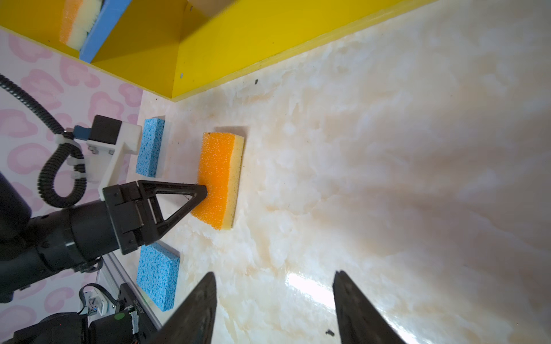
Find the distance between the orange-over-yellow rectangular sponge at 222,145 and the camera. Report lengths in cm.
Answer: Roughly 25.3 cm
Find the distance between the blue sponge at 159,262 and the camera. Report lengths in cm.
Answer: Roughly 32.3 cm
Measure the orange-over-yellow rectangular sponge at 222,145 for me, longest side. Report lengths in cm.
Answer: Roughly 11.4 cm
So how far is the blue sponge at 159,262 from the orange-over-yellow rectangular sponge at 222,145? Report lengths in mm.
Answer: Roughly 225 mm
